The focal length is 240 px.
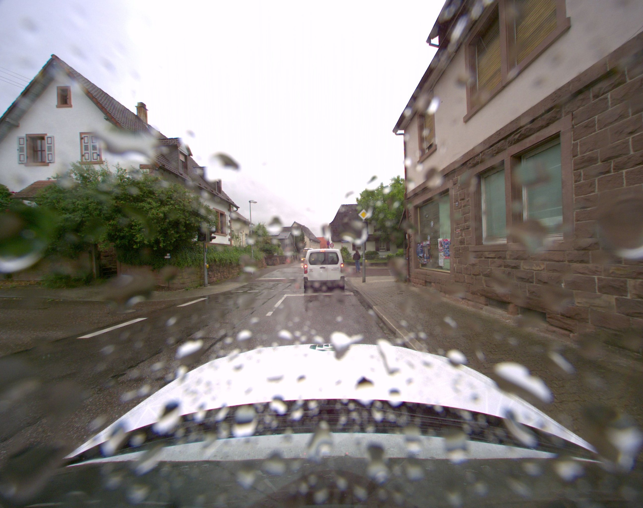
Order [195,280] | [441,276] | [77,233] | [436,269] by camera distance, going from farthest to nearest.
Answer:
[195,280], [77,233], [436,269], [441,276]

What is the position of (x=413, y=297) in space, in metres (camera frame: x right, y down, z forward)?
(2.65, 1.34, 7.26)

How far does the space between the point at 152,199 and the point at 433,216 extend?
11.5 metres

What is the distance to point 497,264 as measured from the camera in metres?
4.90

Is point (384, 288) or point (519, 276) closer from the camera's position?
point (519, 276)

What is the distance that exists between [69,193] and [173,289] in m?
5.24

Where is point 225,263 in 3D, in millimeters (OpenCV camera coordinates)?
(-6735, 718, 16125)

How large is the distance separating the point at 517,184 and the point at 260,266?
903 inches

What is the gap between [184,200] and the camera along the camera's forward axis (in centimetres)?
1066

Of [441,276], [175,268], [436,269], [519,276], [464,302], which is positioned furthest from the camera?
[175,268]

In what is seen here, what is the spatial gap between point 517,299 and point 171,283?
12744mm

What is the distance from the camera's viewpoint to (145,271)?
11172mm

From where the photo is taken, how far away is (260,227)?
44.2m

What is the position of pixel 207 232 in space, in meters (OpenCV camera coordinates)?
(-6.20, -1.02, 12.52)

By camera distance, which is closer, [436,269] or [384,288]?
[436,269]

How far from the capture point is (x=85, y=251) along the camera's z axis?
10.9 m

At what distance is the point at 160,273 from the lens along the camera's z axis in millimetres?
11174

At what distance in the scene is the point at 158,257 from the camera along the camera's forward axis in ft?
36.4

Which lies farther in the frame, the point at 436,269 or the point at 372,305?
the point at 436,269

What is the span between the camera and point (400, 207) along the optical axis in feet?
92.6

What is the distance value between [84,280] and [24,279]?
311cm

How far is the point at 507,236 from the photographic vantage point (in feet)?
15.4

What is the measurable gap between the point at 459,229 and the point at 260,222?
41515mm
